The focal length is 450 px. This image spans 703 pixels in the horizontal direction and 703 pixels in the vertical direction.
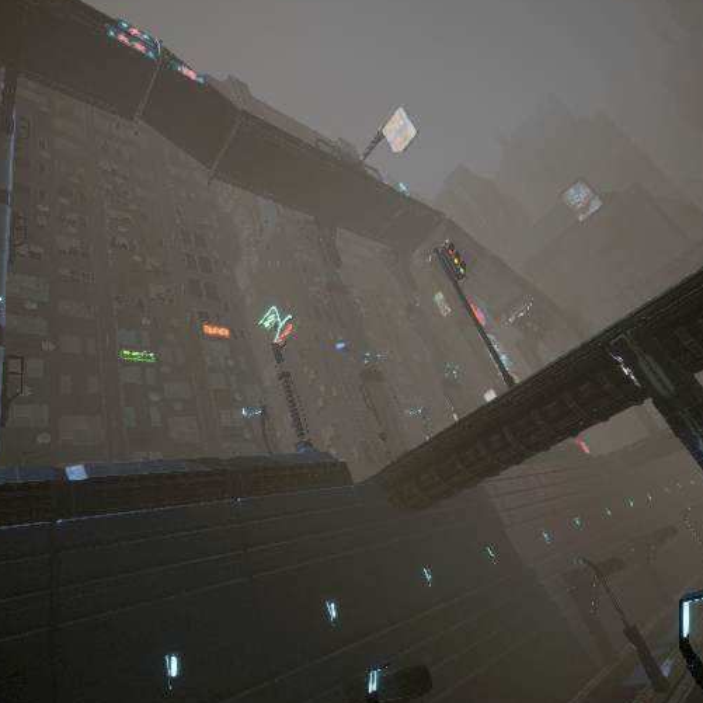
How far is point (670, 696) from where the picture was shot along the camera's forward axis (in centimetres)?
1861

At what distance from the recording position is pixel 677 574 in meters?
38.7

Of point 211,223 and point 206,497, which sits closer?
point 206,497

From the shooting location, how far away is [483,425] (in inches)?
722

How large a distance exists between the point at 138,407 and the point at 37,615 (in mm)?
16866

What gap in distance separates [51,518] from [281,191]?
31069 mm

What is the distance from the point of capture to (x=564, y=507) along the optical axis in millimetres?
32737

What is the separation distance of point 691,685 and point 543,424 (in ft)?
44.6

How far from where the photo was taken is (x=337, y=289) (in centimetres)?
3890

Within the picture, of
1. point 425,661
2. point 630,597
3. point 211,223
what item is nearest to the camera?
point 425,661

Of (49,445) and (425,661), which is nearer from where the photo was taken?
(425,661)

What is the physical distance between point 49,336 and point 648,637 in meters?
40.7

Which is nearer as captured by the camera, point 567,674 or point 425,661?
point 425,661

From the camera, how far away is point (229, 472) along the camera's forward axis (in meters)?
18.0

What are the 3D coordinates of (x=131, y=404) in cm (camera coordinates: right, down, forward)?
(-1351, 326, 2713)

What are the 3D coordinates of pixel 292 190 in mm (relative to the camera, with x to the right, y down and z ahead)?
(-5055, -13716, 38422)

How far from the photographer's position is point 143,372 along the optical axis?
28.9 m

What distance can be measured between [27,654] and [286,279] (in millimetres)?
40508

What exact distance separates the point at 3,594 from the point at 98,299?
80.1 ft

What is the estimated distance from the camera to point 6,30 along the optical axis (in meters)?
26.1

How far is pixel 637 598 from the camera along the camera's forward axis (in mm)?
32162

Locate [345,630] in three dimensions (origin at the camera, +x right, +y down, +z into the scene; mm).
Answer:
(-230, 10678, 16924)

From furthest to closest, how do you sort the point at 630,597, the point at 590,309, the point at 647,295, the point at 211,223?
the point at 590,309 → the point at 647,295 → the point at 211,223 → the point at 630,597
